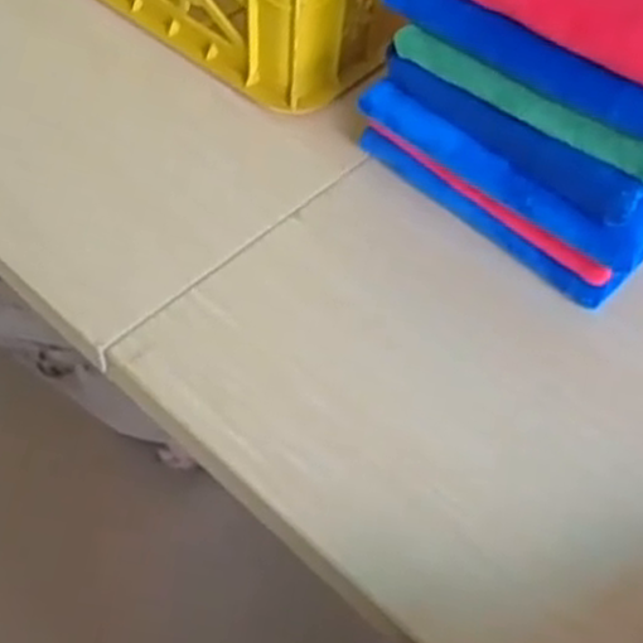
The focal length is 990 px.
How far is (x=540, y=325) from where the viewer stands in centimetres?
52.4

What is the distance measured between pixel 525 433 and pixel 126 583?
98.0cm

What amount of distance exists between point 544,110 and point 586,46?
52 mm

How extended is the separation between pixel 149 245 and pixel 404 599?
9.30 inches

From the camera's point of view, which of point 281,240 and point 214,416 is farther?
point 281,240

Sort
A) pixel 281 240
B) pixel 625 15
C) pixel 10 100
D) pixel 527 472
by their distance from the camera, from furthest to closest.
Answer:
pixel 10 100
pixel 281 240
pixel 527 472
pixel 625 15

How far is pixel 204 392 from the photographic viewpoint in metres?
0.504

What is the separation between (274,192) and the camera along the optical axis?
581 mm

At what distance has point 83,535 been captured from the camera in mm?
1411

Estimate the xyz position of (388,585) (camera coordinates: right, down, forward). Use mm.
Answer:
(30, 113, 448)

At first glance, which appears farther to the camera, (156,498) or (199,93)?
(156,498)

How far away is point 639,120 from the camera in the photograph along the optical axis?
44.0cm

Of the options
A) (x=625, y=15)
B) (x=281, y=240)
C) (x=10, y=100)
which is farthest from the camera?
(x=10, y=100)

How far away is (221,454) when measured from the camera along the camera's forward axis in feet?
1.599

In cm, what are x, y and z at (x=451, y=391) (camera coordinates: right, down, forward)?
(6.6, 3.5, 50.5)

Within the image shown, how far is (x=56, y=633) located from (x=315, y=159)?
1022mm

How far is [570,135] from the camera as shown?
1.561 feet

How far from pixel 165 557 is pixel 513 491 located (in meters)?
0.924

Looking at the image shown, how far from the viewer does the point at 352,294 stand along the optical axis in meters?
0.540

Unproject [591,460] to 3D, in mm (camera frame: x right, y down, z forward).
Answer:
(129, 66, 478)

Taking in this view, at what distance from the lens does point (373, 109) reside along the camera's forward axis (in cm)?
54.0

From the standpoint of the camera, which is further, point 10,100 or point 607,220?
point 10,100

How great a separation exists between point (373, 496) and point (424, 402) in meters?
0.055
